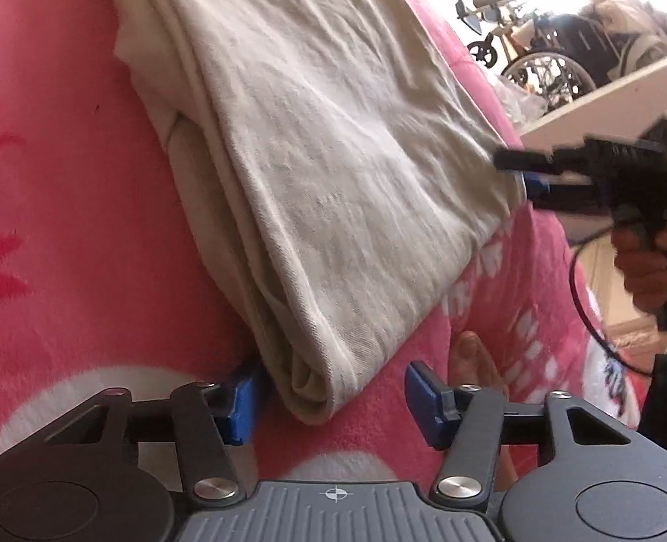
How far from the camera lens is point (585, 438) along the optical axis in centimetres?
7.4

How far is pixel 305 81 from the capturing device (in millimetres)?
164

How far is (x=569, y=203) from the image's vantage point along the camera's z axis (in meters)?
0.27

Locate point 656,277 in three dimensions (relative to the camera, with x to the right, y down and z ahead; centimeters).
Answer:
(24.7, 0.5, 24.4)

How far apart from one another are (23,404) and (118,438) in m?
0.05

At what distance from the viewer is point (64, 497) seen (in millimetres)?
51

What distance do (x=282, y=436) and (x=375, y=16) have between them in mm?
240

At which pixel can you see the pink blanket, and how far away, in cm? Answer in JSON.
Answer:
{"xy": [6, 185], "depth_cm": 9.8}

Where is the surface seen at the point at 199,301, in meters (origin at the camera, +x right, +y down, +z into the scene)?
(-0.045, 0.010, 0.134)

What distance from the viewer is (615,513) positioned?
1.78 inches

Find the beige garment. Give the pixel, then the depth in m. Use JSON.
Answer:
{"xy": [315, 141], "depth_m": 0.157}

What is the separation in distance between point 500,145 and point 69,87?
0.865ft

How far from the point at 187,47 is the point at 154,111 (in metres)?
0.03

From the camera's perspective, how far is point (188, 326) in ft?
0.42

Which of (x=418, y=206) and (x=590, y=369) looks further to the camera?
(x=590, y=369)

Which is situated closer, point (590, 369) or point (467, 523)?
point (467, 523)

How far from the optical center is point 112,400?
85 mm

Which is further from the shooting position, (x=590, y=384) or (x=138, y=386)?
(x=590, y=384)

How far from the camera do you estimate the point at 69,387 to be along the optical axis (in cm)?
9.9
